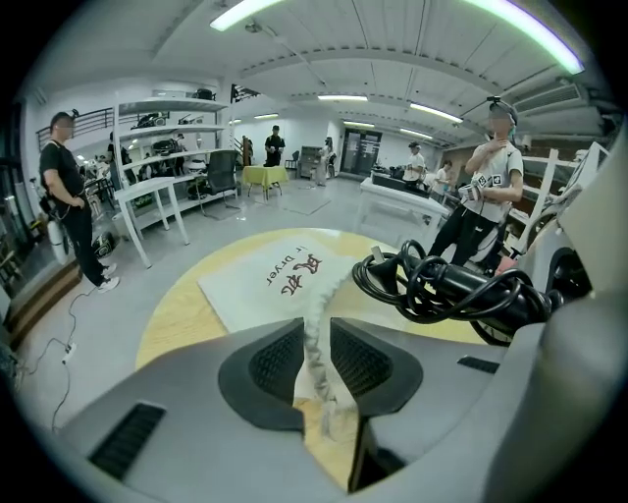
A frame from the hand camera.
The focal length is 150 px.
the surface at (354, 208) depth value: 3.29 m.
nearer to lens (the surface at (250, 221) / the surface at (281, 178)): The surface at (250, 221).
the surface at (319, 225) observed depth: 2.32 m.
farther item, the surface at (222, 270) vs the surface at (352, 195): The surface at (352, 195).
true distance the surface at (250, 221) to the surface at (190, 190): 1.50 m.
the surface at (190, 190) z-depth: 2.19 m.
real distance the surface at (319, 225) to the surface at (352, 195): 2.55 m.
the surface at (281, 178) ↔ the surface at (354, 208) distance: 1.83 m.
